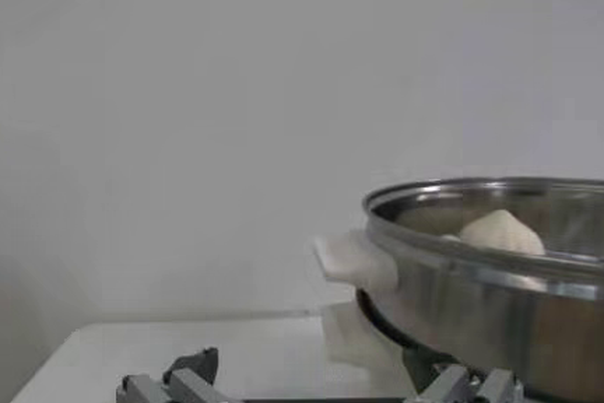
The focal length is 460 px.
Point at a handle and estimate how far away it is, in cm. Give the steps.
Location: (357, 263)
Edge pixels: (322, 271), (391, 256)
Size in the image = √((391 − 322)² + (271 − 256)²) = 71 px
True size ≈ 4.3 cm
Depth = focal length × true size / size in the image = 460 × 4.3 / 71 = 27.9 cm
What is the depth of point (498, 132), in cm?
61.8
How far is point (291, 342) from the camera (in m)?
0.600
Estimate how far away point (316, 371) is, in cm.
53.2
